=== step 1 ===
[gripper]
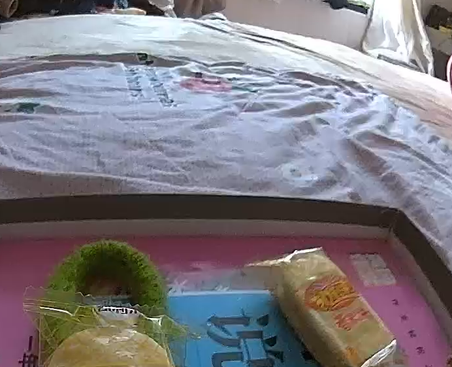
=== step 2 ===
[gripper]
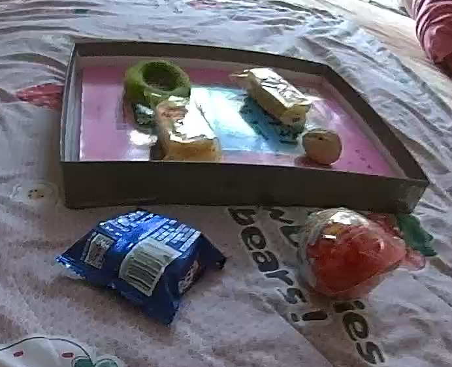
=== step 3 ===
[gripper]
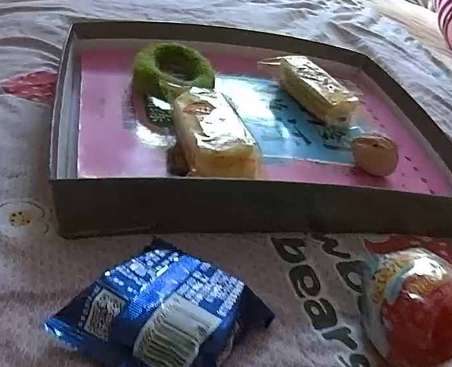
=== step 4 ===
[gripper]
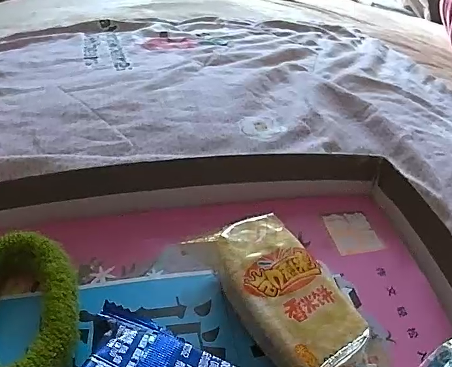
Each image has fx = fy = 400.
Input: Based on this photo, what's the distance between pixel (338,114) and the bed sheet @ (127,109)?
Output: Approx. 175 millimetres
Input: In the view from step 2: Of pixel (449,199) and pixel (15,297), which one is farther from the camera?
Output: Pixel (449,199)
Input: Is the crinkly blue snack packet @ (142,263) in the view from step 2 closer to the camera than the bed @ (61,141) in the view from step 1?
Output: Yes
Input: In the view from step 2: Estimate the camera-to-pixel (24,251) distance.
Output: Approx. 210 millimetres
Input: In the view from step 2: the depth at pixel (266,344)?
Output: Approx. 196 millimetres
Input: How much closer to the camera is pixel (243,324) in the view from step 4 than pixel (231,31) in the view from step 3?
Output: 214 millimetres
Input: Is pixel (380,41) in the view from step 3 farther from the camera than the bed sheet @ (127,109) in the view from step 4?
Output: Yes
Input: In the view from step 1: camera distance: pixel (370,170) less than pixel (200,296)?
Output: No
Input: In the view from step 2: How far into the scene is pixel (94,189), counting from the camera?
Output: Approx. 257 millimetres
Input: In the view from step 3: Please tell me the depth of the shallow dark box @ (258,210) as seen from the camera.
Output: Approx. 213 millimetres
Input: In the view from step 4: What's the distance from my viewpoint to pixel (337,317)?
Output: Approx. 146 millimetres
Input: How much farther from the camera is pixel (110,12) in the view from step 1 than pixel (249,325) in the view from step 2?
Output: 1344 millimetres
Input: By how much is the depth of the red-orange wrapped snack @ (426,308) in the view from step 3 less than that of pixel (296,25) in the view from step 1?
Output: 2475 millimetres
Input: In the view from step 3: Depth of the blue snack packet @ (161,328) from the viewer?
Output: Approx. 134 millimetres
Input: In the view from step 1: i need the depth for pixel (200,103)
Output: Approx. 474 millimetres
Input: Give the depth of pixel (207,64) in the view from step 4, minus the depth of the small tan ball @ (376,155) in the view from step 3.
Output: 149 millimetres
